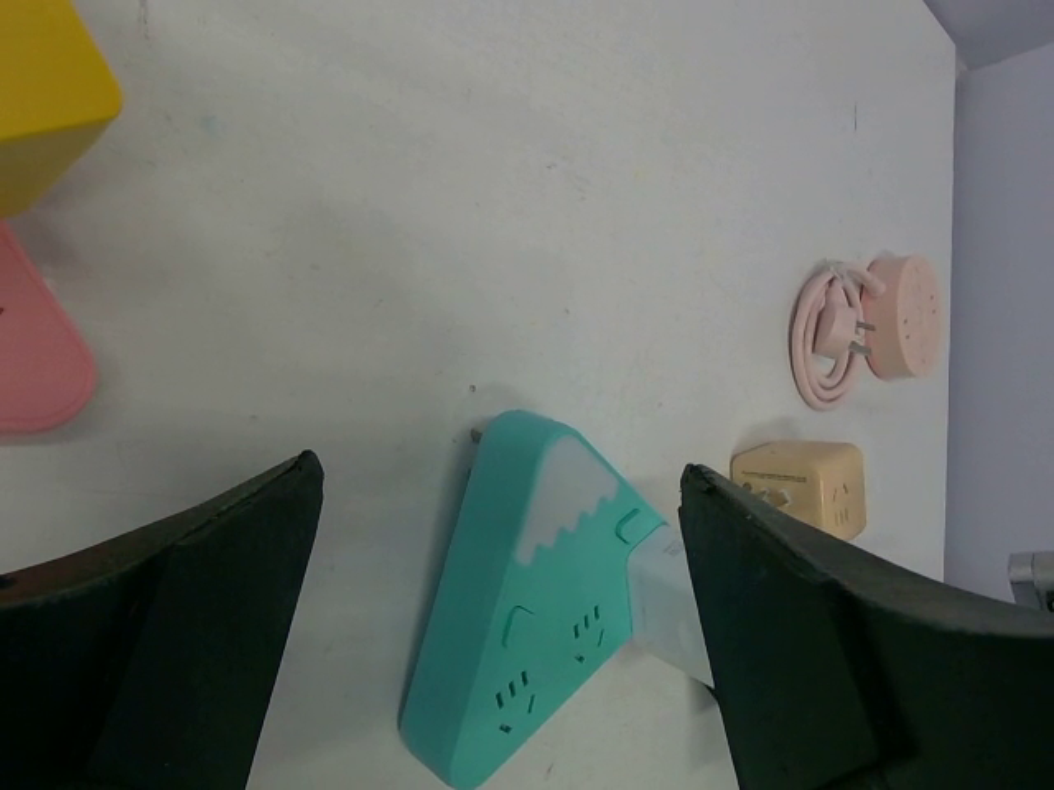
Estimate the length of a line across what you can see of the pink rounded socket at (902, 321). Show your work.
Real size ~ 9.4 cm
Endpoints: (896, 259), (909, 376)
Size in the image = sqrt((909 - 896)**2 + (376 - 259)**2) = 118 px
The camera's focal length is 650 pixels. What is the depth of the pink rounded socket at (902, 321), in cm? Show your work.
Depth = focal length * real size / size in the image = 650 * 9.4 / 118 = 51.8 cm
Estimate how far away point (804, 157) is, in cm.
45.0
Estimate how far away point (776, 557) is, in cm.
9.3
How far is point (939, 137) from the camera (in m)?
0.638
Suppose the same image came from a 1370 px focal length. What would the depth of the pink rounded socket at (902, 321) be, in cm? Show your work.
Depth = focal length * real size / size in the image = 1370 * 9.4 / 118 = 109.1 cm
